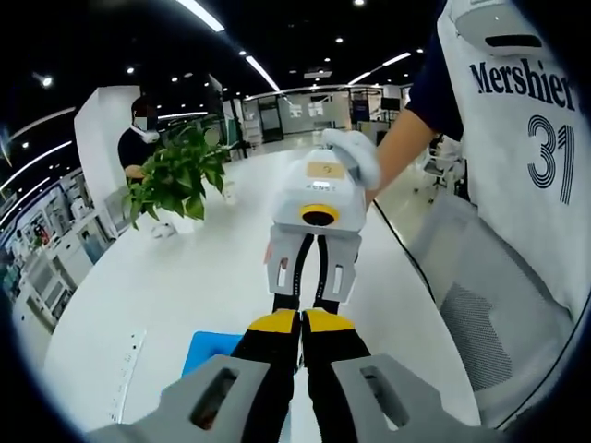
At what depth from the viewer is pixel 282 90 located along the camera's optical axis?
528.0cm

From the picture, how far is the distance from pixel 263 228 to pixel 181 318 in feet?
1.141

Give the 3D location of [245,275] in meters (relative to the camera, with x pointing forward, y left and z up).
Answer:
(0.414, 0.122, -0.115)

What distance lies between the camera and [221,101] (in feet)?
5.055

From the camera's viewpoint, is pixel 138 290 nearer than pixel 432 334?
No

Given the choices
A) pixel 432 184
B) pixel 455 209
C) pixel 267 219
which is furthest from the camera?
pixel 432 184

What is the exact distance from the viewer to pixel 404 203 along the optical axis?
2.194 m

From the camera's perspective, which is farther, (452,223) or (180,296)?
(180,296)

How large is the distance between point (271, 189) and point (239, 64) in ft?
14.751

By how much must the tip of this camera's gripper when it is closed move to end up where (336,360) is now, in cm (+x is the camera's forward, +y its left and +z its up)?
(-5.8, -1.0, 0.9)

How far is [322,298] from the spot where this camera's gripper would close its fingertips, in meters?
0.046

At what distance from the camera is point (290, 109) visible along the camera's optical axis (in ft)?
18.370

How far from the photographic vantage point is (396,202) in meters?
2.237

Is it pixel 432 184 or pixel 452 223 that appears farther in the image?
pixel 432 184

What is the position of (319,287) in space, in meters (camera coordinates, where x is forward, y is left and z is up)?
(0.166, -0.018, -0.056)

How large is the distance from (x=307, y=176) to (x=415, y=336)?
29.2 centimetres

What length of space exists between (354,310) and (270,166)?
3.690ft

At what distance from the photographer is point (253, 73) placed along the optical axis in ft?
13.066

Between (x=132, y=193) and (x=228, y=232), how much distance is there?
362 mm

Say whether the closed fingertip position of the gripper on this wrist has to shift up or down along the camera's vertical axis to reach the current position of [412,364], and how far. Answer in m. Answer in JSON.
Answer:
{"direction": "down", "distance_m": 0.145}

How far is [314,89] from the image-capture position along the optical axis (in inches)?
205.80

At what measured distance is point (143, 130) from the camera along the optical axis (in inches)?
37.65

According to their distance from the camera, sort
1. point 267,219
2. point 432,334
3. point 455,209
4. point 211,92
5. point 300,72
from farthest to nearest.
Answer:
point 300,72, point 211,92, point 267,219, point 455,209, point 432,334

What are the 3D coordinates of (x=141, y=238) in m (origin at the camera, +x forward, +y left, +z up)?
(0.645, 0.687, -0.065)

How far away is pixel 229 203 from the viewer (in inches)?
30.58

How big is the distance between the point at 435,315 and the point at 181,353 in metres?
0.451

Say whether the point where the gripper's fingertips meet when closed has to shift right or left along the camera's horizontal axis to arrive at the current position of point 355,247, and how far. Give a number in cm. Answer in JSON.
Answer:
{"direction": "right", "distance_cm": 4.9}
